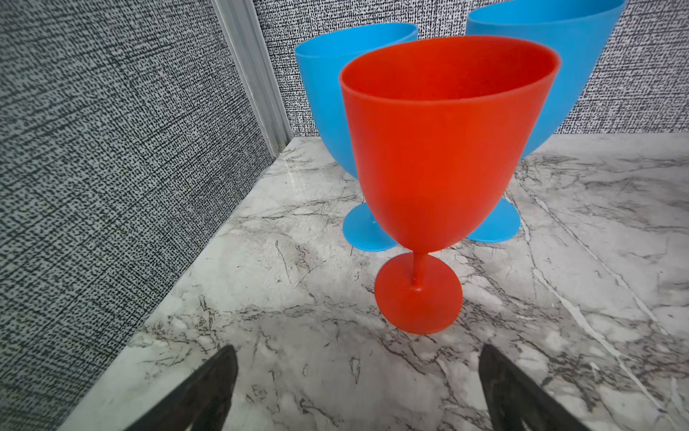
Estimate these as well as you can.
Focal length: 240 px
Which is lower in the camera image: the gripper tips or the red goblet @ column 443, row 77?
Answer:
The gripper tips.
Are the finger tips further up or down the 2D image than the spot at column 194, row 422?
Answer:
Up.
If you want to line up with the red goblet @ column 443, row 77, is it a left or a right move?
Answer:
Right.
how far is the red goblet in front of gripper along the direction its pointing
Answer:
8.4cm.
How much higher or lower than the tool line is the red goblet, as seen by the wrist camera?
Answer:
9.4cm up.
